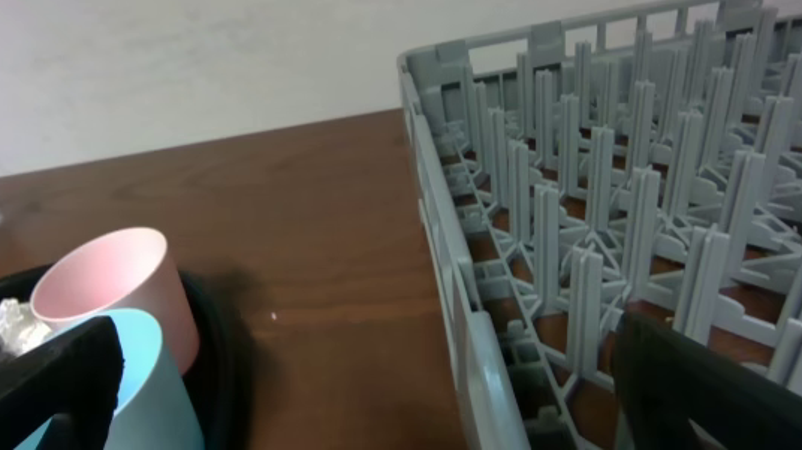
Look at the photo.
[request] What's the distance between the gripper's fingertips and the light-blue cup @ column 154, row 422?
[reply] About 16.1 cm
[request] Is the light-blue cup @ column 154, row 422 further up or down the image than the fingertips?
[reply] Down
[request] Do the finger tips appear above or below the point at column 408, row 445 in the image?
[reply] Above
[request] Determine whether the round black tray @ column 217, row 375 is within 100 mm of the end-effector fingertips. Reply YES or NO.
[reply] NO
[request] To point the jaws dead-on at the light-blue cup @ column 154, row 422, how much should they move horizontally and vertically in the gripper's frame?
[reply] 9.1 cm left, 11.1 cm down
